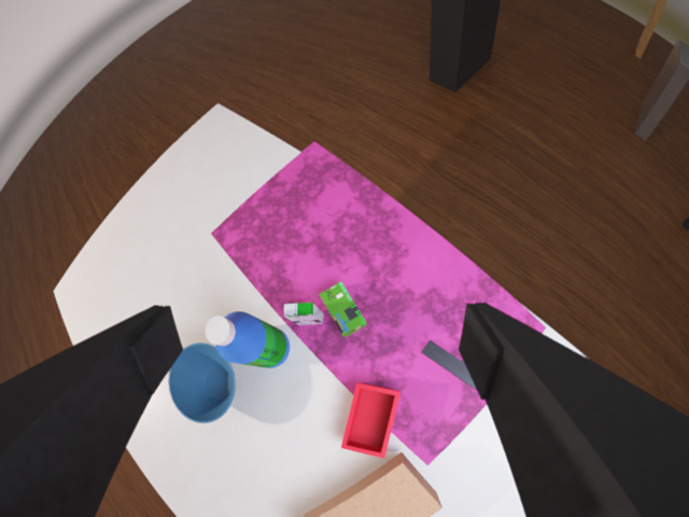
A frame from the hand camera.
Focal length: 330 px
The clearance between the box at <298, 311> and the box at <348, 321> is 10 millimeters.
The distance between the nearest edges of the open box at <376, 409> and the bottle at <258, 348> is 110 millimeters.
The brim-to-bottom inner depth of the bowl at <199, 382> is 54 millimeters.
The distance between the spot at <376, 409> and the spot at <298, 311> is 166 millimeters.
